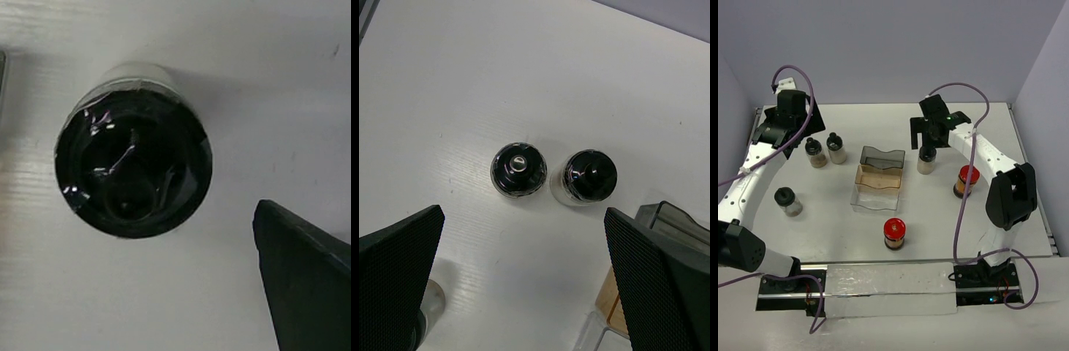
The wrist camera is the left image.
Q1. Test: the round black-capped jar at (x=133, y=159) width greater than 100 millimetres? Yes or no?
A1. no

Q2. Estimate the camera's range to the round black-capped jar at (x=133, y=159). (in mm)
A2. 168 millimetres

